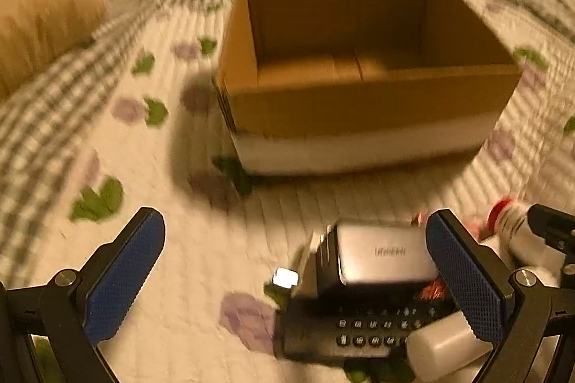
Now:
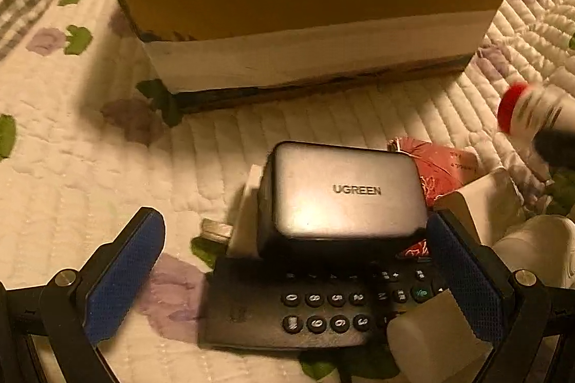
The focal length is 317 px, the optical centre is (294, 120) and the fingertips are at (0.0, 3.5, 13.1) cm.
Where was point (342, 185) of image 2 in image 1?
[381, 249]
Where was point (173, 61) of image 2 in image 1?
[254, 152]
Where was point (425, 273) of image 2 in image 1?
[436, 309]
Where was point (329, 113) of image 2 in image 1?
[368, 193]
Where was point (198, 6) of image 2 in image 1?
[284, 119]
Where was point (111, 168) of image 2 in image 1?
[200, 227]
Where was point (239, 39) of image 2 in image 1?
[309, 141]
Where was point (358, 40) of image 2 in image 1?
[394, 142]
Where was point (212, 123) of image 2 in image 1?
[277, 196]
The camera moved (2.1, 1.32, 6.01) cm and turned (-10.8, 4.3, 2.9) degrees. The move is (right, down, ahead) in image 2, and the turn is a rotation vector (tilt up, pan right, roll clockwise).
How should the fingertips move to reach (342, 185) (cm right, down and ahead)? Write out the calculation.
Match in image 1: (381, 249)
Lens distortion: too large to triangulate
Depth ≈ 11.8 cm
Right of the camera = (x − centre x) × depth / focal length = (342 − 294) × 11.8 / 317 = 1.8 cm
Down from the camera = (y − centre y) × depth / focal length = (185 − 120) × 11.8 / 317 = 2.4 cm
Offset = (right, down, depth) − fingertips = (1.8, 2.4, 11.8) − (0.0, 3.5, 13.1) = (1.8, -1.1, -1.3) cm
Between the fingers? maybe
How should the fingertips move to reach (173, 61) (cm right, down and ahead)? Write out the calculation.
Match in image 1: (254, 152)
Lens distortion: too large to triangulate
Depth ≈ 15.6 cm
Right of the camera ≈ -6.4 cm
Down from the camera ≈ -3.1 cm
Offset = (right, down, depth) − fingertips = (-6.4, -3.1, 15.6) − (0.0, 3.5, 13.1) = (-6.4, -6.6, 2.5) cm
Between the fingers? no
